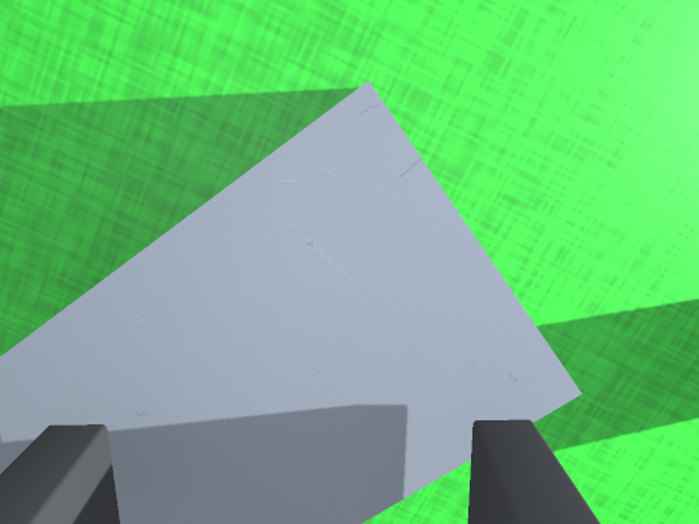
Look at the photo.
the spot at <206, 273> distance from viewpoint (millimetres) = 83
depth of the block at pixel <291, 343> (millimetres) = 85
the spot at <250, 148> distance to camera (millimetres) = 162
distance from camera to the spot at <145, 141> (millimetres) = 162
the spot at <154, 324> z distance from camera (millimetres) = 85
